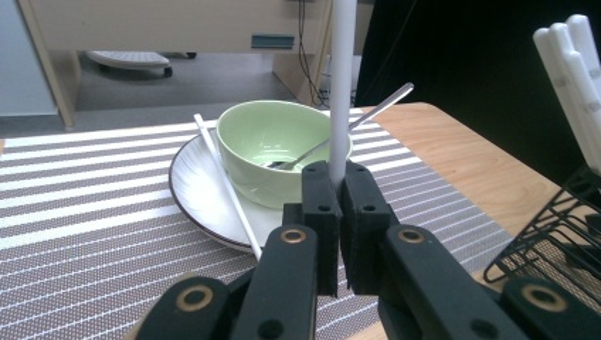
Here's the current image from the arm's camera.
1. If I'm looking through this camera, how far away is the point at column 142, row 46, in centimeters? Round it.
approx. 122 cm
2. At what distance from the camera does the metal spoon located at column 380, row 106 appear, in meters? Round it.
approx. 0.29 m
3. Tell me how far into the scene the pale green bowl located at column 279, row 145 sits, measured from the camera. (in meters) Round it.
approx. 0.33 m
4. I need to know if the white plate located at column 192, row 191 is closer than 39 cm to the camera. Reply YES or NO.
YES
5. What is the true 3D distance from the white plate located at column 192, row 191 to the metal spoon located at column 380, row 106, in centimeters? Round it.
approx. 19 cm
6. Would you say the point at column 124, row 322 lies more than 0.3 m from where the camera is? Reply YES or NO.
NO
